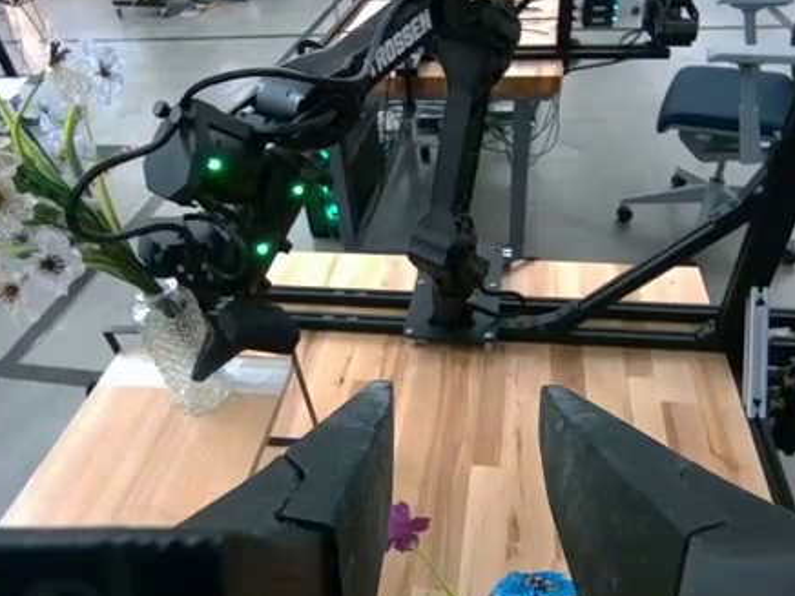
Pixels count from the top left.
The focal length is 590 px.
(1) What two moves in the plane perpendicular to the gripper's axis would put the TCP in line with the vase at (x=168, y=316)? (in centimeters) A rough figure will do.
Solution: left: 23 centimeters, then down: 12 centimeters
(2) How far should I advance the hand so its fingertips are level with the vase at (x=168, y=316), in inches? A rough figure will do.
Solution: roughly 15 inches
